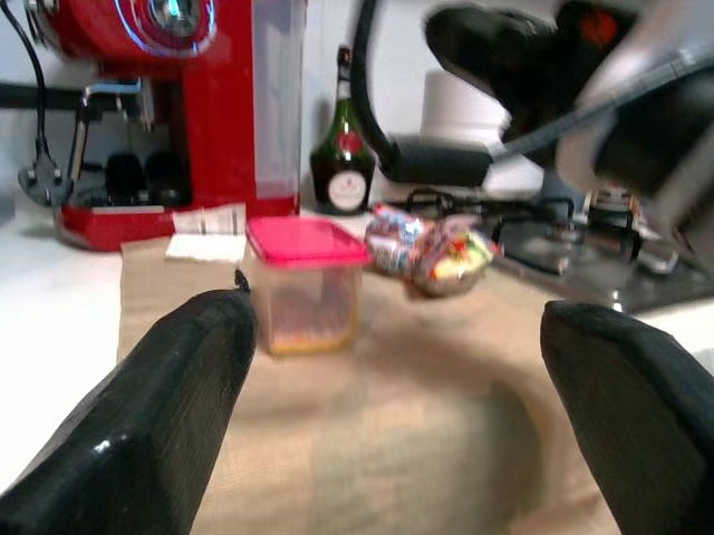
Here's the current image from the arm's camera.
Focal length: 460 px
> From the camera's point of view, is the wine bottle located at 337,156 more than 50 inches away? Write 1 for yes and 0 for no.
0
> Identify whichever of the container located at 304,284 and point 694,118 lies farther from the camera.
The container located at 304,284.
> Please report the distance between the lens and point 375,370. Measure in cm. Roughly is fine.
About 26 centimeters.
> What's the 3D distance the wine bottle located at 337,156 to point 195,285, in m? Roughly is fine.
About 0.34 meters.
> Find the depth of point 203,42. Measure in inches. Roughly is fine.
About 17 inches.
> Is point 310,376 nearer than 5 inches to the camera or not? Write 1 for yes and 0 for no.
0
